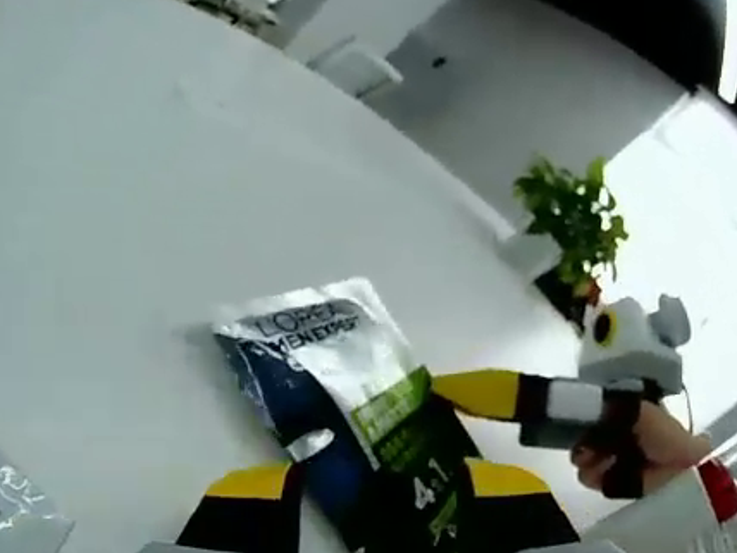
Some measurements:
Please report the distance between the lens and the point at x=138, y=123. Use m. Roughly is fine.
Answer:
0.2
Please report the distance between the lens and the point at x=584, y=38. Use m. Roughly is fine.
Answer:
2.0
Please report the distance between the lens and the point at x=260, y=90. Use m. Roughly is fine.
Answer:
0.4
